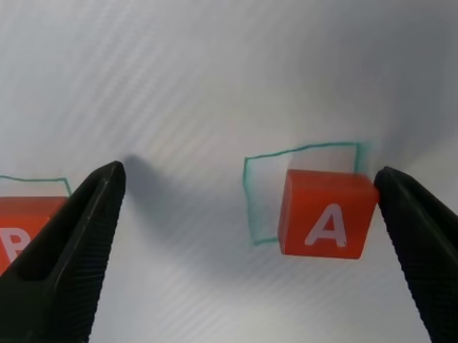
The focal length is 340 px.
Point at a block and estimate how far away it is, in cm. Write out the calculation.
Position in the image: (330, 198)
Edge pixels: (325, 256), (331, 172)
Apparent size = √((331 − 325)² + (256 − 172)²) = 84 px
Actual size ≈ 3.1 cm
Distance = focal length × actual size ÷ apparent size = 340 × 3.1 ÷ 84 = 12.5 cm
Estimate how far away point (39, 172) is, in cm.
13.2
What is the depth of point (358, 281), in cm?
15.1
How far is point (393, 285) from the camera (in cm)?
15.2
